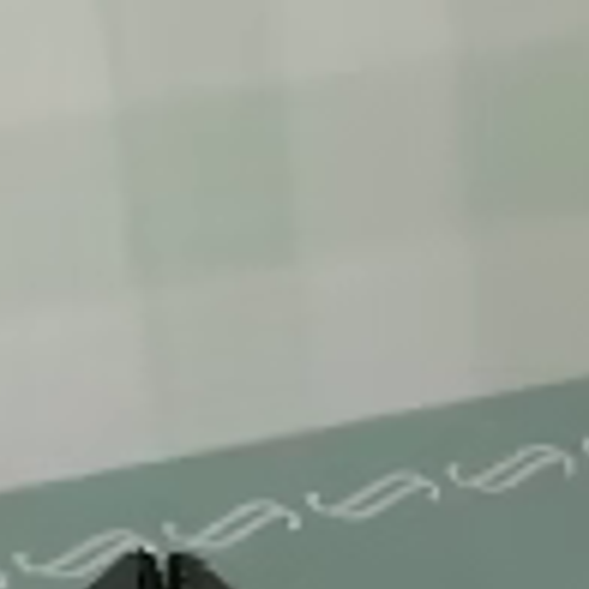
Operator: How far from the surface at (201, 303) is the surface at (321, 333) (millimeters)?
Robot: Roughly 30 millimeters.
Operator: depth of the surface at (411, 261)
Use millimeters.
Robot: Roughly 341 millimeters.
Operator: Guess how far the surface at (237, 195) is from the lens. Use millimeters.
Robot: Roughly 327 millimeters.
Operator: How far does the camera sit from the surface at (201, 303) (millimeters)?
Robot: Roughly 328 millimeters.
Operator: Estimate how far from the lens the surface at (249, 141) is. Use millimeters.
Robot: Roughly 325 millimeters.
Operator: Tell me how far it is between the surface at (279, 195) and the surface at (411, 261). Use millimeters.
Robot: Roughly 36 millimeters.
Operator: Along the viewing direction, how far away is the surface at (279, 195) (millimeters)?
Robot: Roughly 329 millimeters.
